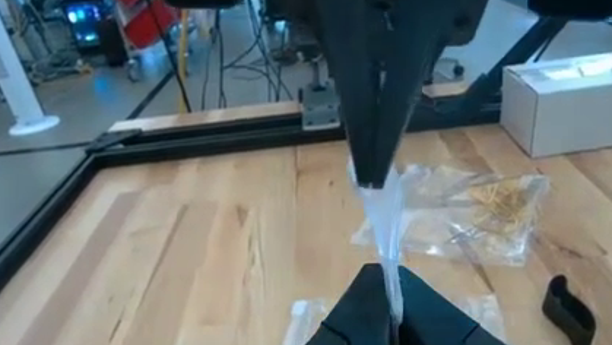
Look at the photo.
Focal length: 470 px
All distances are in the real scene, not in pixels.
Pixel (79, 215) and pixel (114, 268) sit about 13.5 cm from each other.
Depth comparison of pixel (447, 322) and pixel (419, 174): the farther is pixel (419, 174).
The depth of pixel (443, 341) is 6.6 cm.
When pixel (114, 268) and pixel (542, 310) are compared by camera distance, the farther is pixel (114, 268).
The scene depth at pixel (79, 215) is 56.2 cm.
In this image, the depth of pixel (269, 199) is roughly 53.0 cm.
